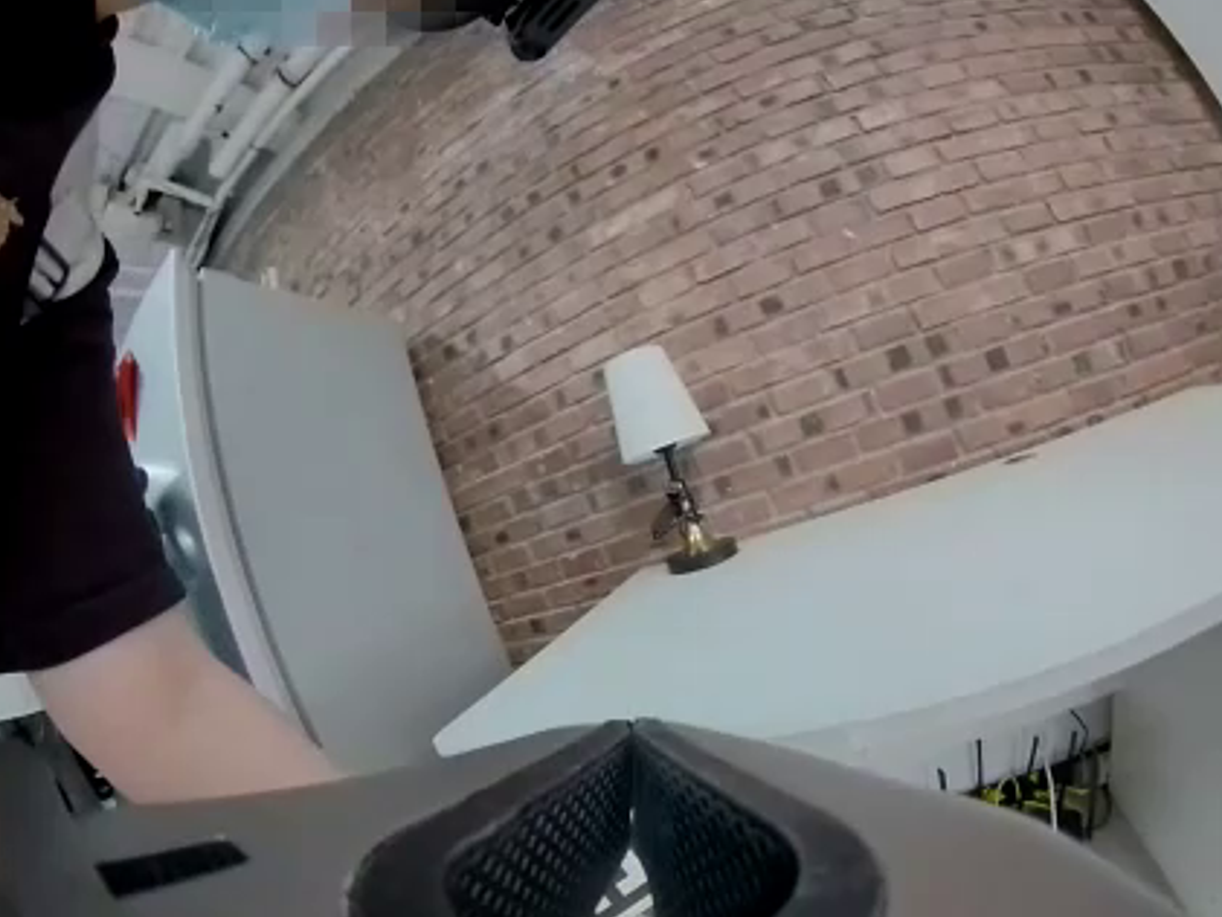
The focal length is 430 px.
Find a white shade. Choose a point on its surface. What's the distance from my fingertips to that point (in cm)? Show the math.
Where the fingertips would meet: at (598, 706), depth ~ 10.7 cm
White shade: at (657, 416), depth ~ 71.2 cm
Ahead = object depth - fingertip depth = 71.2 - 10.7 = 60.5 cm
Right of the fingertips ~ 6.0 cm
Down from the fingertips ~ -19.6 cm
Distance = sqrt(ahead**2 + right**2 + down**2) = sqrt(60.5**2 + 6.0**2 + (-19.6)**2) = 63.9 cm
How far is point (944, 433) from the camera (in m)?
0.699
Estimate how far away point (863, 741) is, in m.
0.222
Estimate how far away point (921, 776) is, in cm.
70.1
